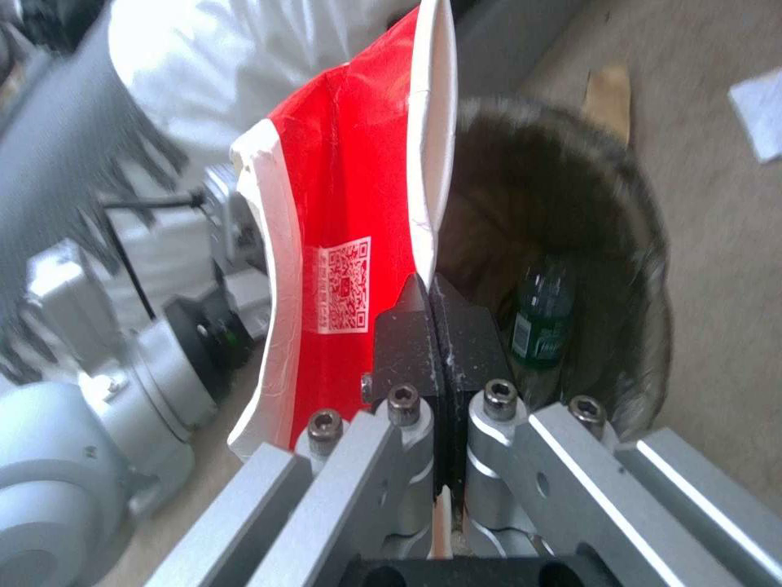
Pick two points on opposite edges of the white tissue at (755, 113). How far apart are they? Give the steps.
Actual span ~ 12.0 cm
Edge pixels: (755, 78), (755, 154)
Span in pixels = 154 - 78 = 76 px
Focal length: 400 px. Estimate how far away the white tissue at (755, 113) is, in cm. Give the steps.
Depth = focal length * actual span / span in pixels = 400 * 12.0 / 76 = 63.2 cm
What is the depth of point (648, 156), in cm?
72.6
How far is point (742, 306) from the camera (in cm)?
57.0
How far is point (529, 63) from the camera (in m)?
0.934
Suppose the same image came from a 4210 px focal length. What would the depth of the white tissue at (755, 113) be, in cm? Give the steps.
Depth = focal length * actual span / span in pixels = 4210 * 12.0 / 76 = 664.7 cm
